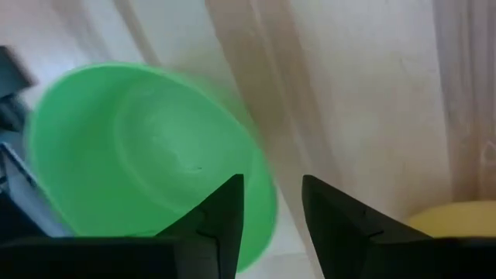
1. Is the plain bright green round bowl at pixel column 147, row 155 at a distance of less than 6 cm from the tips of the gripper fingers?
No
